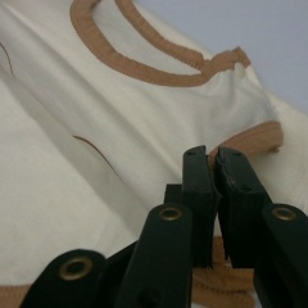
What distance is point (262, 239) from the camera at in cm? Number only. 6.7
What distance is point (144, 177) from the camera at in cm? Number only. 13.6
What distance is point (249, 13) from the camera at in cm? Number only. 19.1
